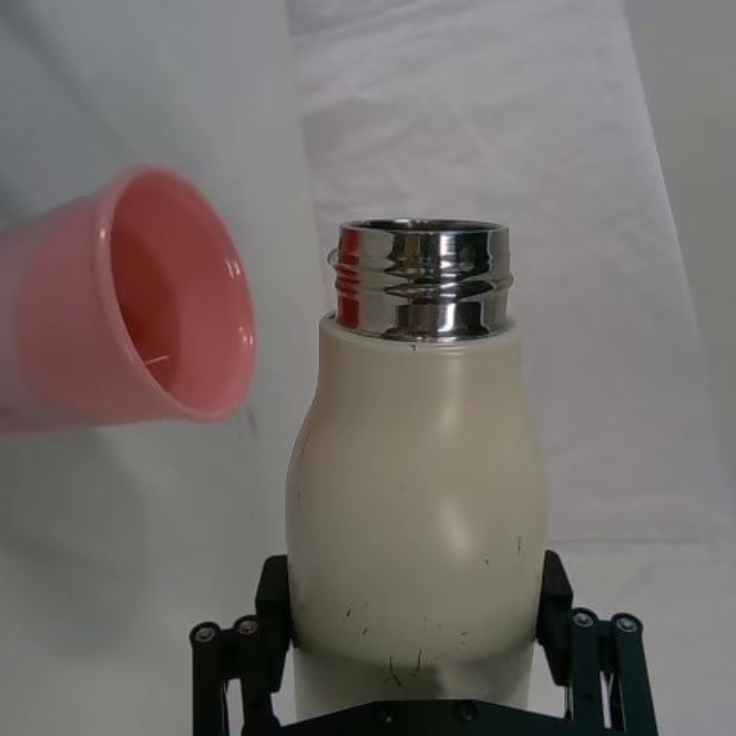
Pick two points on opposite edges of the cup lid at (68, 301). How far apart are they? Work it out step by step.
Real size ≈ 5.6 cm
Opposite edges: (62, 206), (77, 426)
Apparent size = √((77 − 62)² + (426 − 206)²) = 221 px
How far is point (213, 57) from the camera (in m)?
0.40
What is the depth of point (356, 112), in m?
0.61
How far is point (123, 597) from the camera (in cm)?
23.0
